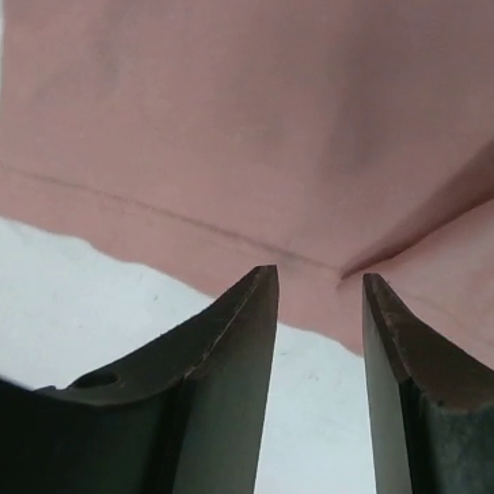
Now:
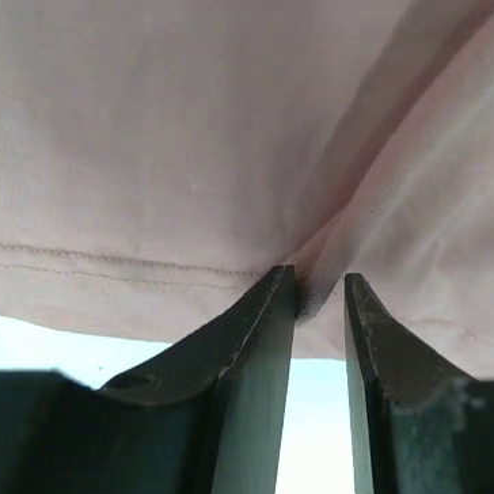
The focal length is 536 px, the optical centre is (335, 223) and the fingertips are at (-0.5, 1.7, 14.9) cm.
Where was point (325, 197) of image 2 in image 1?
[422, 228]
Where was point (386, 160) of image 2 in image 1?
[489, 210]
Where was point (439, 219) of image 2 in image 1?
out of view
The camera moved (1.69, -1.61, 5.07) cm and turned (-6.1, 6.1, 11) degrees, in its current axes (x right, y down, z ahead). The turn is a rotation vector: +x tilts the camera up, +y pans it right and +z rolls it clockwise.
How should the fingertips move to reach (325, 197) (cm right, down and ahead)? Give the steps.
Same point in image 1: (422, 228)
Lens distortion: small
Without the rotation = (422, 228) rotated by (6.1, -6.1, -11) degrees = (359, 160)
Disparity in y = 160 - 197 = -37 px
Pixels from centre = 160 - 223 = -63 px
Depth = (focal length × move down - pixels from centre × move ahead) / disparity = (536 × (-1.61) - (-63) × 5.07) / (-37) = (-862.96 - (-319.41)) / (-37) = -543.55 / (-37) = 14.7 cm
Right of the camera = (x - centre x) × depth / focal length = (325 - 335) × 14.7 / 536 = -0.3 cm
Down from the camera = (y - centre y) × depth / focal length = (197 - 223) × 14.7 / 536 = -0.7 cm
From the fingertips = (right, down, depth) - fingertips = (-0.3, -0.7, 14.7) - (-0.5, 1.7, 14.9) = (0.2, -2.4, -0.2) cm
Between the fingers? no
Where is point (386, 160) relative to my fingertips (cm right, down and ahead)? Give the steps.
Same point in image 1: (489, 210)
Lens distortion: small
Without the rotation = (489, 210) rotated by (6.1, -6.1, -11) degrees = (420, 130)
Disparity in x = 420 - 386 = 34 px
Pixels from centre = 420 - 335 = 85 px
Depth = (focal length × move right - pixels from centre × move ahead) / disparity = (536 × 1.69 - 85 × 5.07) / 34 = (905.84 - 430.95) / 34 = 474.89 / 34 = 14.0 cm
Right of the camera = (x - centre x) × depth / focal length = (386 - 335) × 14.0 / 536 = 1.3 cm
Down from the camera = (y - centre y) × depth / focal length = (160 - 223) × 14.0 / 536 = -1.6 cm
From the fingertips = (right, down, depth) - fingertips = (1.3, -1.6, 14.0) - (-0.5, 1.7, 14.9) = (1.8, -3.3, -0.9) cm
Between the fingers? no
